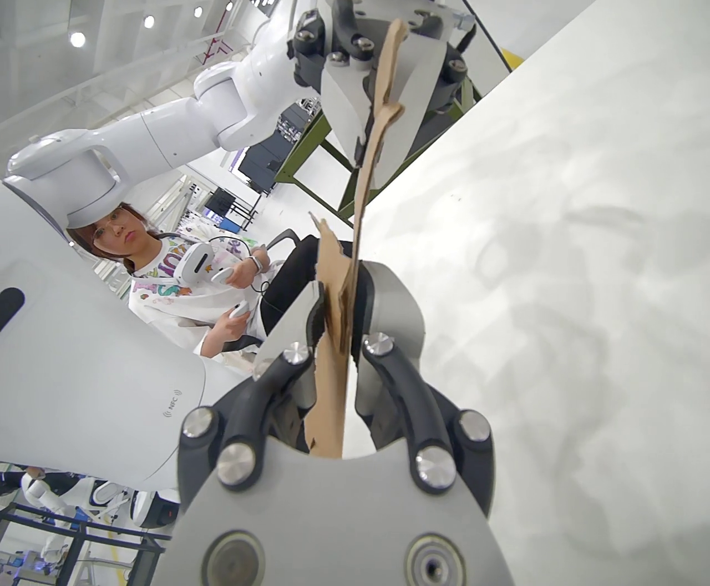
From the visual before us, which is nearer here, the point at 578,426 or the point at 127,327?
the point at 578,426

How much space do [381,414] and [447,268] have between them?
302 mm

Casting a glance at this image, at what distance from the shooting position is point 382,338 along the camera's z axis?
0.084m

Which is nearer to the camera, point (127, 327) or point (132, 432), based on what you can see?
point (132, 432)

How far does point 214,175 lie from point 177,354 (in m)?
5.355

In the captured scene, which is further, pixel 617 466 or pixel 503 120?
pixel 503 120

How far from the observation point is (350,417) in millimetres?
367

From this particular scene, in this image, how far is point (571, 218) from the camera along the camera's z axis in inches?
9.66

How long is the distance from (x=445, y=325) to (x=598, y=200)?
19.2 centimetres

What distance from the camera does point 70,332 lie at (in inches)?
10.99

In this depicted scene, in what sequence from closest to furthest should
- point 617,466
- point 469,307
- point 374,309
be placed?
point 374,309 → point 617,466 → point 469,307

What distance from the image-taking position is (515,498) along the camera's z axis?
0.182 metres

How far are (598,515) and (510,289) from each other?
0.607ft

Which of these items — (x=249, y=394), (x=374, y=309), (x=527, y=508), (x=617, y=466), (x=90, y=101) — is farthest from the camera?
(x=90, y=101)

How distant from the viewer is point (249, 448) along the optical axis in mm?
58

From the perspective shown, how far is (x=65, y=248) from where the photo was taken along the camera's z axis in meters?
0.299

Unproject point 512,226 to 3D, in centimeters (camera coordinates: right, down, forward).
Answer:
(18.6, -5.9, 29.6)

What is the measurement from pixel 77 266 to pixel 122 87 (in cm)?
634.0

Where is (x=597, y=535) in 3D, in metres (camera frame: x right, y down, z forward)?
(0.152, 0.158, 0.136)

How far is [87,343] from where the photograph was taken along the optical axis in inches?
11.70

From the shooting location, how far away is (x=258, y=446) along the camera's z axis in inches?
2.35

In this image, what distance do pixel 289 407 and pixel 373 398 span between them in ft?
0.084

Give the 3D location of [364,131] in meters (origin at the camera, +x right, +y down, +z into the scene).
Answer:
(0.006, -0.059, 0.106)
